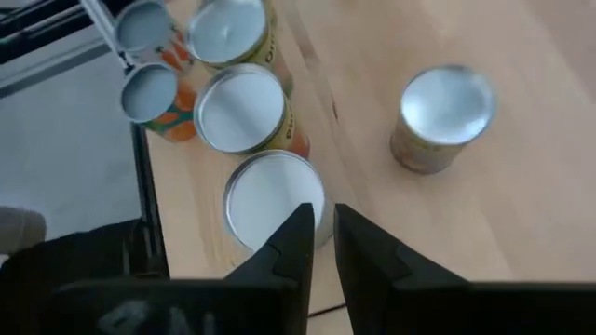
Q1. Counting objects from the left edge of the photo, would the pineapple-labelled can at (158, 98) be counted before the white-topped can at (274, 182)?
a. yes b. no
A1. a. yes

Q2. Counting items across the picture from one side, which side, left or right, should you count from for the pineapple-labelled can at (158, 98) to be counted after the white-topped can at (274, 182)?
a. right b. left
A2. a. right

